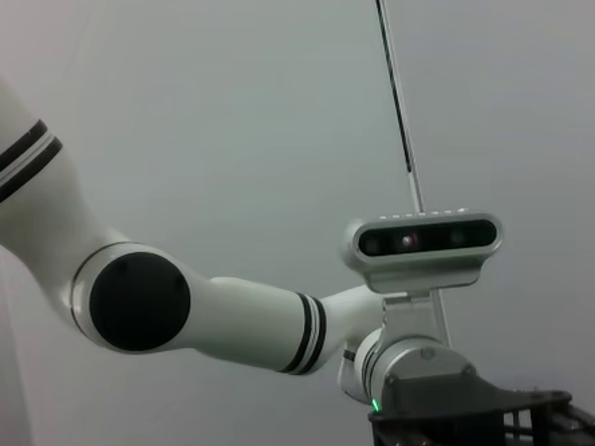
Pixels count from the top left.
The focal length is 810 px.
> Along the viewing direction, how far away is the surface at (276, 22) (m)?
around 0.699 m
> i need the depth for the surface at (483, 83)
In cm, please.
around 68.5 cm
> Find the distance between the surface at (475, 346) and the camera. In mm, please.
around 663 mm
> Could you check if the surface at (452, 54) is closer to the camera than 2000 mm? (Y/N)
Y
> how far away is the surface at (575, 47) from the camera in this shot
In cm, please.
around 68.5 cm
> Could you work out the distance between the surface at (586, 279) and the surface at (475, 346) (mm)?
around 109 mm
